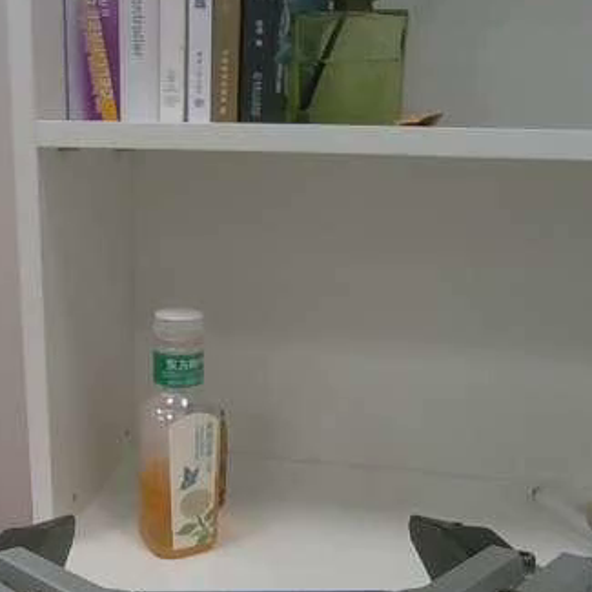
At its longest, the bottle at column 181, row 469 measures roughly 205 mm.
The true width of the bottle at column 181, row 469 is 63 mm.
